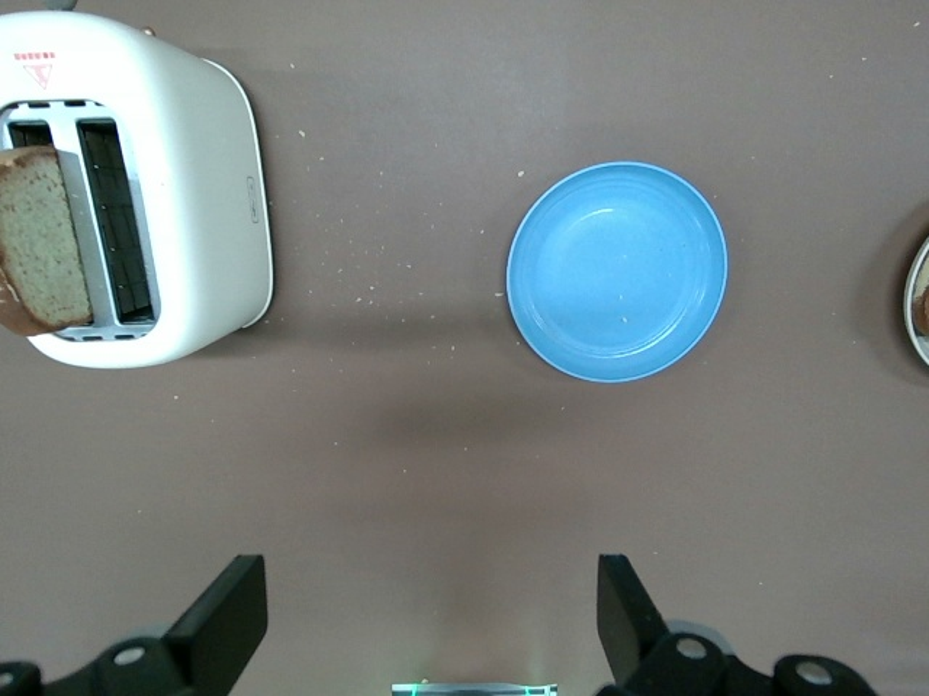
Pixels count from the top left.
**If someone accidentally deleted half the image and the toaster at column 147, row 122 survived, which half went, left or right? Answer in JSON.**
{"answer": "right"}

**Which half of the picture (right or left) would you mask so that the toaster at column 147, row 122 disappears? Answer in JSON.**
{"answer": "left"}

